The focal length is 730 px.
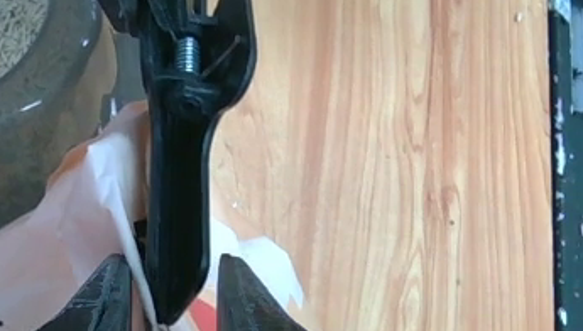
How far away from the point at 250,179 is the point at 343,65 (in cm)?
7.5

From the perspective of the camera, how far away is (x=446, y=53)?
0.377 meters

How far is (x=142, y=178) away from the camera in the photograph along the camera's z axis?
15.0cm

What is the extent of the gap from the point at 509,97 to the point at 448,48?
0.039m

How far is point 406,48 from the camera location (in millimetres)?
369

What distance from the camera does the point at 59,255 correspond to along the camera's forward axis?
180mm

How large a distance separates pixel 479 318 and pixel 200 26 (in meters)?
0.247

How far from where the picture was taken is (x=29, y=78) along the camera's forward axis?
0.178 meters

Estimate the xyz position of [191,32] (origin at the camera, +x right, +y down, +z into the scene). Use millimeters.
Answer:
(-20, -26, 145)

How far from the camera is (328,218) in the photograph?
33.2 centimetres

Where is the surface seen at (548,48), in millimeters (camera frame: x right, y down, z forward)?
(130, -60, 402)

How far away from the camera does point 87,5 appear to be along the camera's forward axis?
0.610 feet

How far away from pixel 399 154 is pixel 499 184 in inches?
2.11

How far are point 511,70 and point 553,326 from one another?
0.127m

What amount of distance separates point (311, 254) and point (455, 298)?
0.236 feet

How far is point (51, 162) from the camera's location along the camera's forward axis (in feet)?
0.651

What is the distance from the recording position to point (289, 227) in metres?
0.324

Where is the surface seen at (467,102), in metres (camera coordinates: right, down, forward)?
(0.084, -0.031, 0.375)
